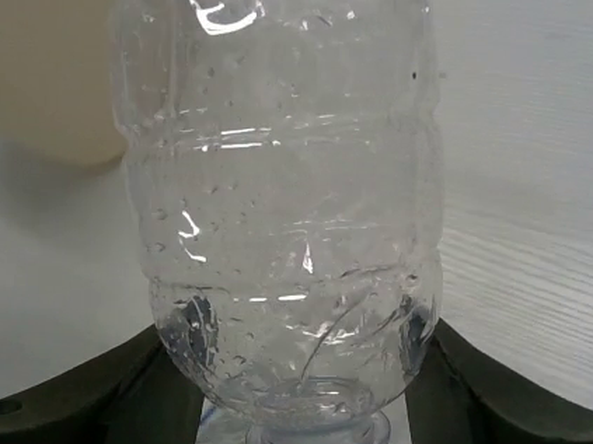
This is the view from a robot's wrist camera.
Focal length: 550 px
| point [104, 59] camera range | 16.0 in |
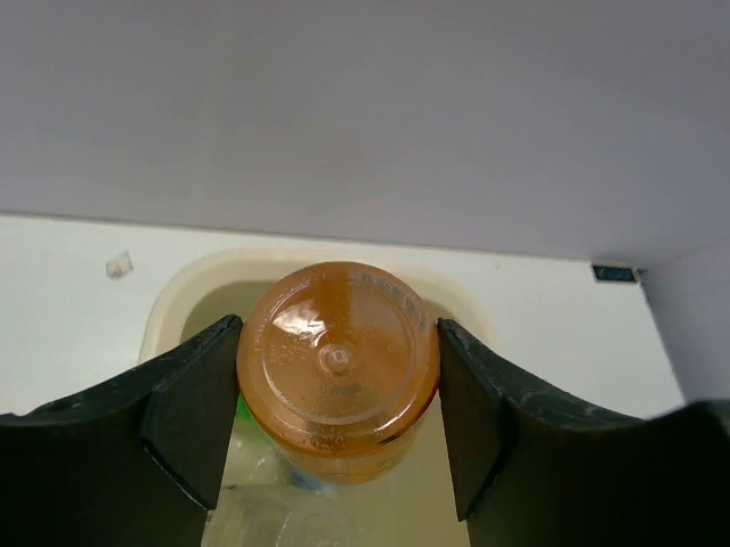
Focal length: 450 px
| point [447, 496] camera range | 12.4 in |
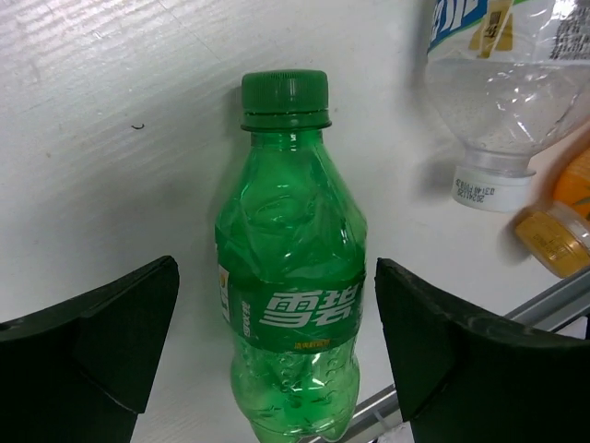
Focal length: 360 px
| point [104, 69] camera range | 5.1 in |
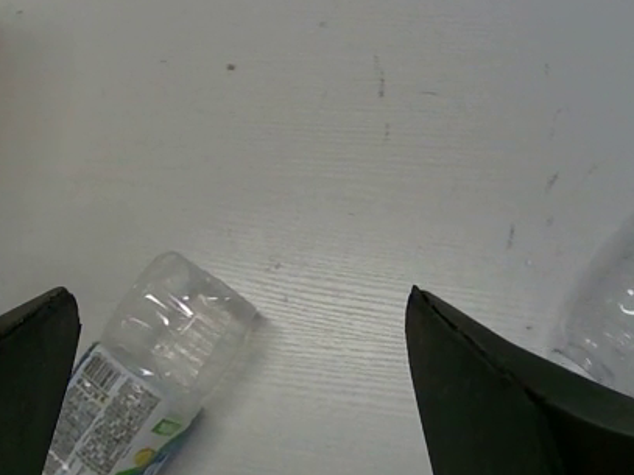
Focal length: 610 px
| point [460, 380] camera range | 4.4 in |
